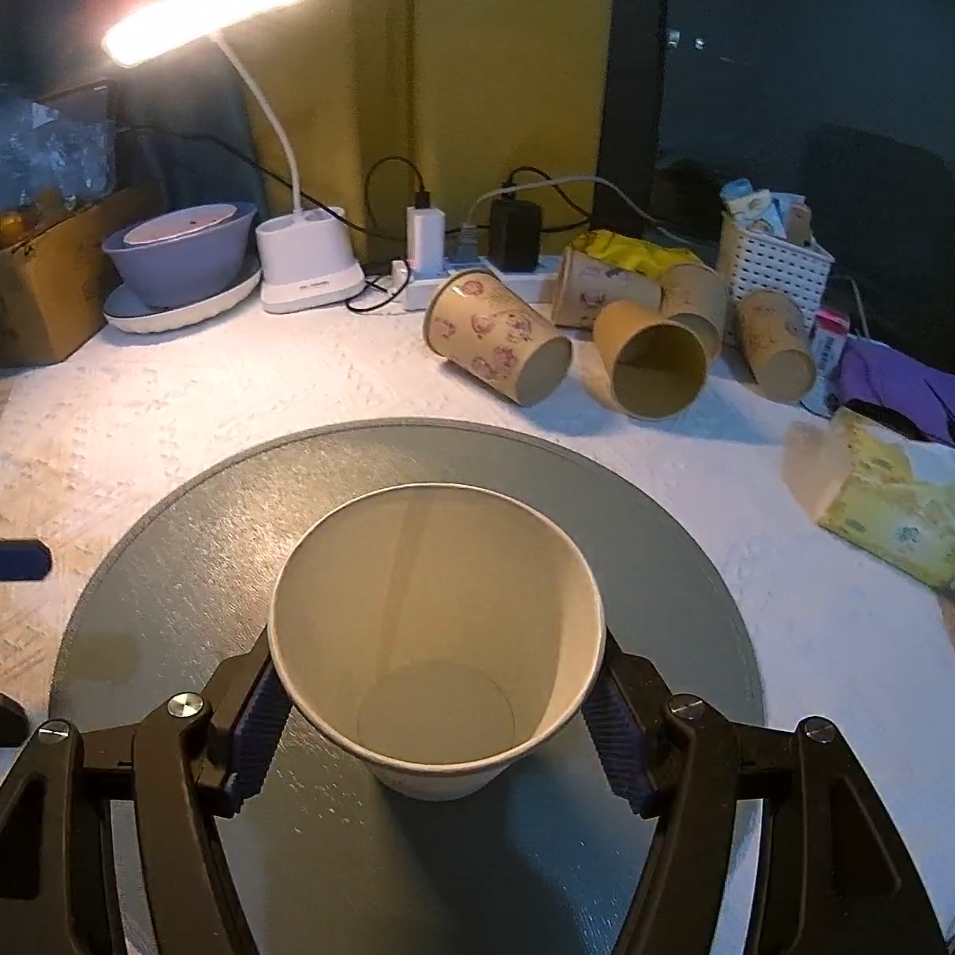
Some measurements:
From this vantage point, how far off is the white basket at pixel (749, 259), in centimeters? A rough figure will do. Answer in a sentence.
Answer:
The white basket at pixel (749, 259) lies at roughly 32 cm from the camera.
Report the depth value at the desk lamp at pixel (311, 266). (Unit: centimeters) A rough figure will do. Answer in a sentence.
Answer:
Measured from the camera, the desk lamp at pixel (311, 266) is 43 cm away.
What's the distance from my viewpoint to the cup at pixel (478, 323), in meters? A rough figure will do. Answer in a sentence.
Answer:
Measured from the camera, the cup at pixel (478, 323) is 0.29 m away.
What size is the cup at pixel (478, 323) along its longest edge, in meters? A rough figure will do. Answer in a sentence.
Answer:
Along its longest axis, the cup at pixel (478, 323) measures 0.10 m.
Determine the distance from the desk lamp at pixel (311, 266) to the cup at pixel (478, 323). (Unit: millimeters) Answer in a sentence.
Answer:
The vector from the desk lamp at pixel (311, 266) to the cup at pixel (478, 323) has a length of 236 mm.
